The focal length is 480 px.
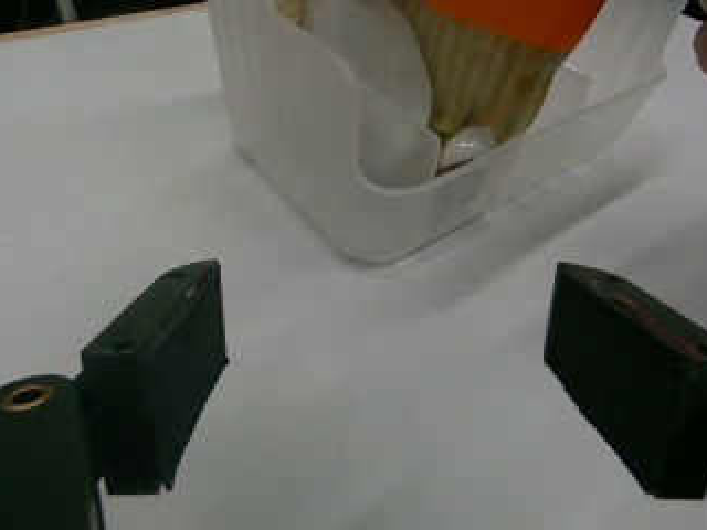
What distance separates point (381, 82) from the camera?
0.211 m

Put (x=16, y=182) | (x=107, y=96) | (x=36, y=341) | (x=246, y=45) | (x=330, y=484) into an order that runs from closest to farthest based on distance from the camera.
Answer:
(x=330, y=484) < (x=36, y=341) < (x=246, y=45) < (x=16, y=182) < (x=107, y=96)

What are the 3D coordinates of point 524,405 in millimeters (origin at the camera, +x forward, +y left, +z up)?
(183, -65, -53)

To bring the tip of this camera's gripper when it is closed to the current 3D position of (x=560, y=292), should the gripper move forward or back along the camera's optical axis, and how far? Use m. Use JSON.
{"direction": "back", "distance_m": 0.017}

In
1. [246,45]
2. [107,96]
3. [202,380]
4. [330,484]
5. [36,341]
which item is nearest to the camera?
[202,380]

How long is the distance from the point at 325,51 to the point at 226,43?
0.268 ft

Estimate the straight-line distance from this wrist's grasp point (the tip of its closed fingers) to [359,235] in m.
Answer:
0.094

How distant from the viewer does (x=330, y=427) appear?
0.168 metres

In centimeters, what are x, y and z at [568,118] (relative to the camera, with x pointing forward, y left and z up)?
(23.0, -10.2, 7.0)

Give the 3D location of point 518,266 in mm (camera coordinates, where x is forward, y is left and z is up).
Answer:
(232, -79, -1)

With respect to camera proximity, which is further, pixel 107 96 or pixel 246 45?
pixel 107 96

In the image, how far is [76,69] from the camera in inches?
12.15

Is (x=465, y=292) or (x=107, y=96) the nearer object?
(x=465, y=292)

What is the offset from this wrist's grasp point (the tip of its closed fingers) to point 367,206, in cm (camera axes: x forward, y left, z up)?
(7.4, 0.1, 3.0)

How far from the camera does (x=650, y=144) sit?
0.321 metres

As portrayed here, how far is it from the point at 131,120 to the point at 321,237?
0.471 feet

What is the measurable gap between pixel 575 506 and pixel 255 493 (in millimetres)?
105

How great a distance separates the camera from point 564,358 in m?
0.096

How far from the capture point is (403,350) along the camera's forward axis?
0.634 ft

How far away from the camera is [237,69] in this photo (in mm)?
219

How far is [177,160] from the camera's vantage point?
0.844 ft

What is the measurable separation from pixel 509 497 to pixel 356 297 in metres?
0.095

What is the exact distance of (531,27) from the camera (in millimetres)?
168

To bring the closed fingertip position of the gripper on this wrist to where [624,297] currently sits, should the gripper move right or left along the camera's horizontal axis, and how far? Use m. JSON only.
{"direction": "right", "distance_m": 0.041}

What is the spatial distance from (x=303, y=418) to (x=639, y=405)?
117mm

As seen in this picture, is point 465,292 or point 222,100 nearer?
point 465,292

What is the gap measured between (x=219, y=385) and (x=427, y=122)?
0.454 feet
